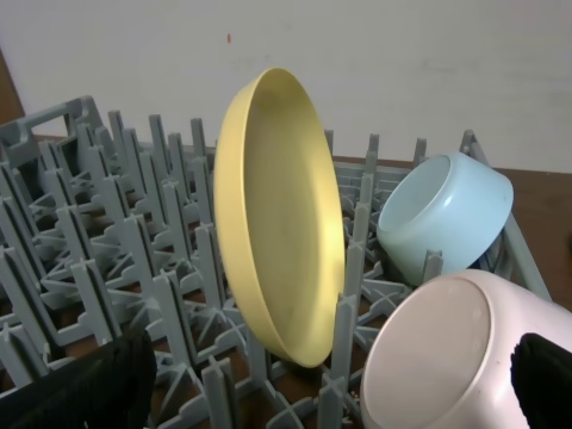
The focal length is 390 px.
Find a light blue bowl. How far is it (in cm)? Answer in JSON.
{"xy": [445, 213], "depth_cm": 27.4}
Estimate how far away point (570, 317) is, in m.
0.18
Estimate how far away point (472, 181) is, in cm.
28.0
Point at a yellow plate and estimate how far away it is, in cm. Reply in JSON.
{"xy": [275, 185], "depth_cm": 26.2}
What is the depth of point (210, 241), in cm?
27.5
